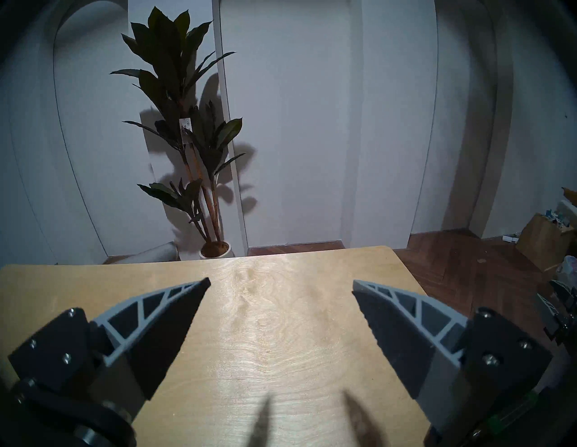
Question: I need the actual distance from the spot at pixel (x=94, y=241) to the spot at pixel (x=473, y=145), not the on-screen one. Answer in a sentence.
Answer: The direct distance between the spot at pixel (x=94, y=241) and the spot at pixel (x=473, y=145) works out to 324.8cm.

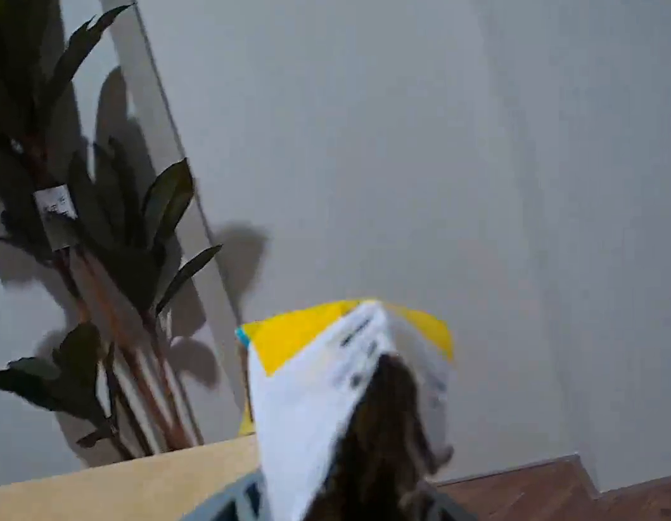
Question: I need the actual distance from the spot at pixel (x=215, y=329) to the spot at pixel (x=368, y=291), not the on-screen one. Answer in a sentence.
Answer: The direct distance between the spot at pixel (x=215, y=329) and the spot at pixel (x=368, y=291) works out to 40.0cm.

